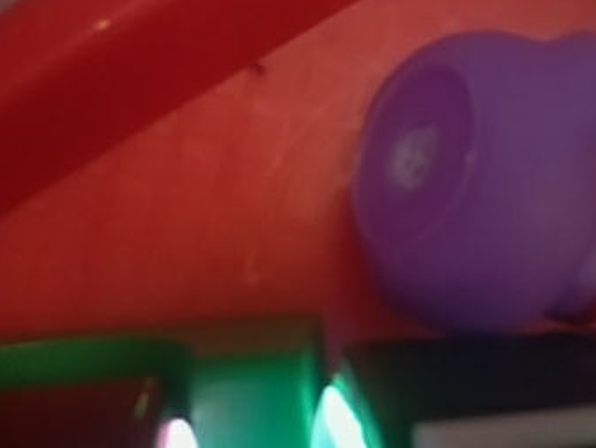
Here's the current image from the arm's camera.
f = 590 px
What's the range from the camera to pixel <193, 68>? 8.0 cm
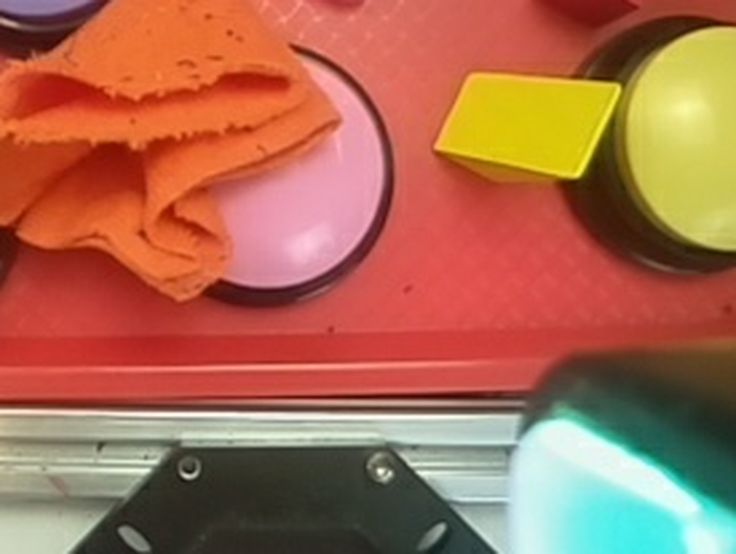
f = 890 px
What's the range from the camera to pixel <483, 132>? 29.5 cm
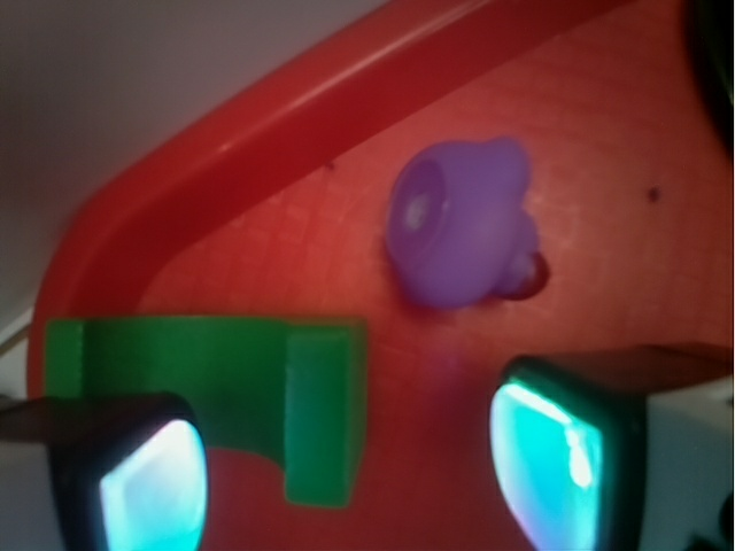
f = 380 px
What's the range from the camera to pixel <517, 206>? 6.1 cm
